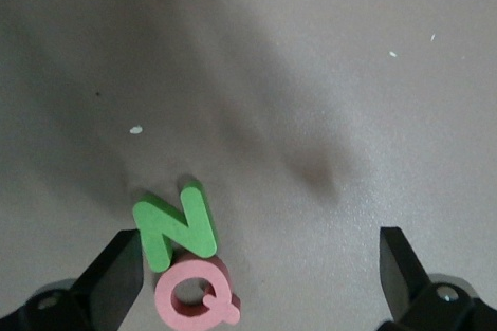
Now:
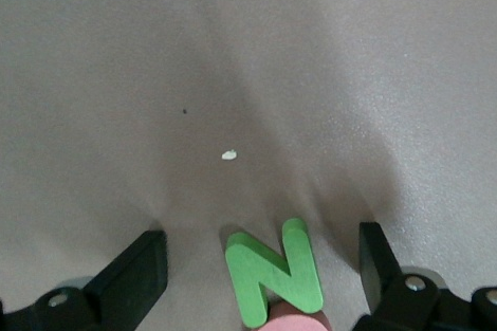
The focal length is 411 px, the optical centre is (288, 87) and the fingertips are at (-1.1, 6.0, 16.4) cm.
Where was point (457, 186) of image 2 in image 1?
[345, 153]
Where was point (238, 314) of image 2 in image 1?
[148, 264]
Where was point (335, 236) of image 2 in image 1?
[227, 193]
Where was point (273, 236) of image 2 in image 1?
[173, 195]
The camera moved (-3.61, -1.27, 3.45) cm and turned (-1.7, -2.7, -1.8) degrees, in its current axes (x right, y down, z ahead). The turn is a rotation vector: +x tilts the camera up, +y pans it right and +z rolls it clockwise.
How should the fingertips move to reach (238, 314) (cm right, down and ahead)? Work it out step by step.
In image 1: (148, 264)
Lens distortion: small
Without the rotation = (148, 264) rotated by (1.7, 2.7, 1.8) degrees = (166, 243)
Shift in x = 166 − 238 = -72 px
Pixels from centre = 166 − 288 = -122 px
Depth = (focal length × move right − pixels from centre × move ahead) ÷ shift = (411 × (-3.61) − (-122) × 3.45) ÷ (-72) = (-1483.71 − (-420.9)) ÷ (-72) = -1062.81 ÷ (-72) = 14.8 cm
Right of the camera = (x − centre x) × depth ÷ focal length = (238 − 288) × 14.8 ÷ 411 = -1.8 cm
Down from the camera = (y − centre y) × depth ÷ focal length = (314 − 87) × 14.8 ÷ 411 = 8.2 cm
From the fingertips = (right, down, depth) − fingertips = (-1.8, 8.2, 14.8) − (-1.1, 6.0, 16.4) = (-0.7, 2.2, -1.6) cm
Would the fingertips close on that exact spot? no
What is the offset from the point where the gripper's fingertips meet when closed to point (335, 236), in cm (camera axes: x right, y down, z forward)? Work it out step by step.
In image 1: (227, 193)
Lens distortion: small
Without the rotation = (227, 193) rotated by (1.7, 2.7, 1.8) degrees = (244, 178)
Shift in x = 244 − 335 = -91 px
Pixels from centre = 244 − 288 = -44 px
Depth = (focal length × move right − pixels from centre × move ahead) ÷ shift = (411 × (-3.61) − (-44) × 3.45) ÷ (-91) = (-1483.71 − (-151.8)) ÷ (-91) = -1331.91 ÷ (-91) = 14.6 cm
Right of the camera = (x − centre x) × depth ÷ focal length = (335 − 288) × 14.6 ÷ 411 = 1.7 cm
Down from the camera = (y − centre y) × depth ÷ focal length = (236 − 87) × 14.6 ÷ 411 = 5.3 cm
From the fingertips = (right, down, depth) − fingertips = (1.7, 5.3, 14.6) − (-1.1, 6.0, 16.4) = (2.8, -0.7, -1.8) cm
Would the fingertips close on that exact spot? maybe
